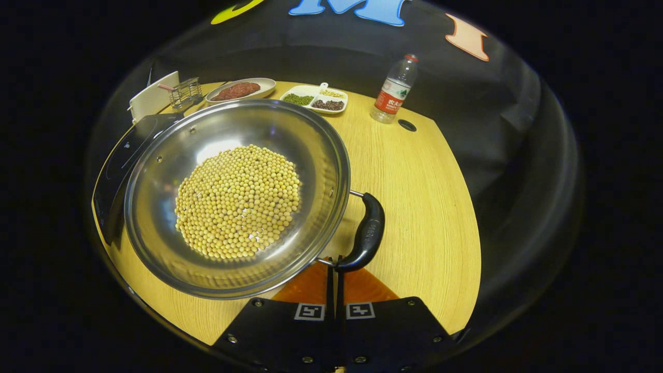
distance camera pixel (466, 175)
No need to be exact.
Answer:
About 0.51 metres
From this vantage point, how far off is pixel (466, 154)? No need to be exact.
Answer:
About 0.47 metres
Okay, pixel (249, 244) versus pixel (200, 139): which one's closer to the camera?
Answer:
Pixel (249, 244)
